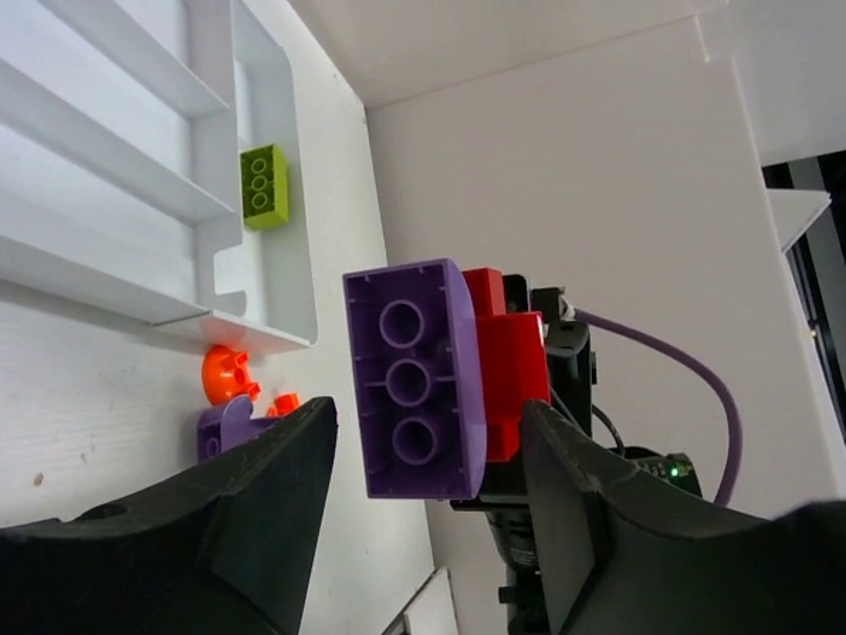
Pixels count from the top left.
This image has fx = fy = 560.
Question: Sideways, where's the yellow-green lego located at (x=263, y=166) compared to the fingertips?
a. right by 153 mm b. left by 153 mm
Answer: b

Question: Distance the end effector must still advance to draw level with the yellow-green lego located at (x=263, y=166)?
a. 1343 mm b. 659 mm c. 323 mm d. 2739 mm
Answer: c

